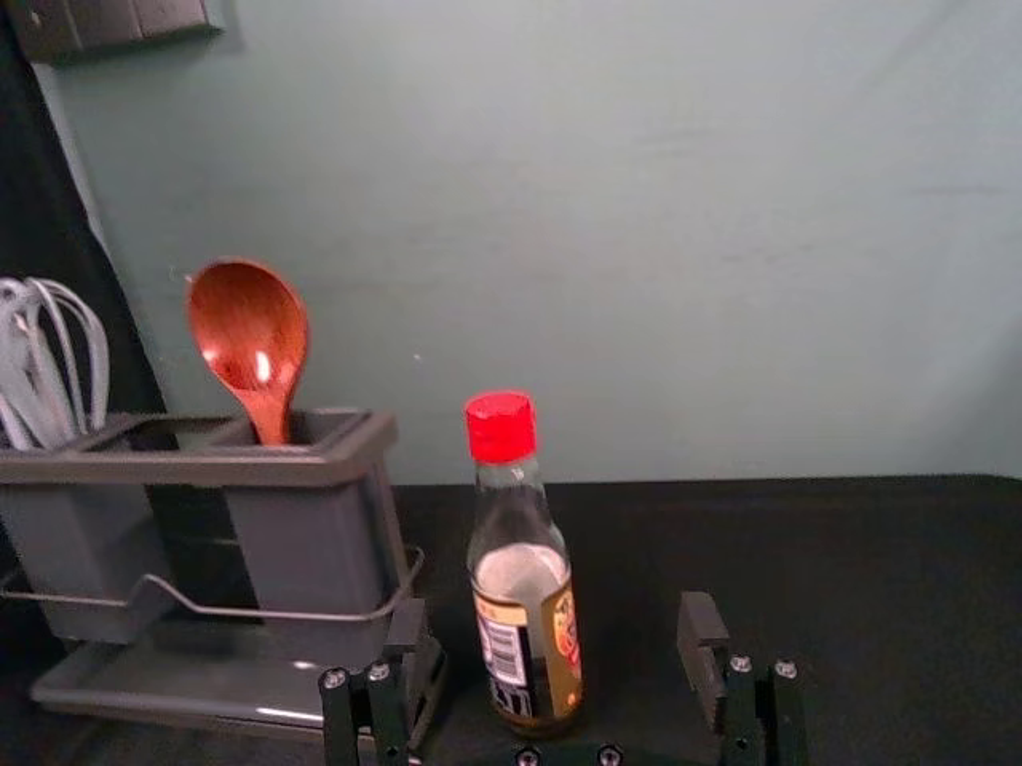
A gripper closing on the bottle located at <526, 592> needs an opening of about 1.8 in.
Judging from the image, the bottle located at <526, 592> is about 6.4 in long.
The distance from the camera to the bottle located at <526, 592> is 10.8 in.
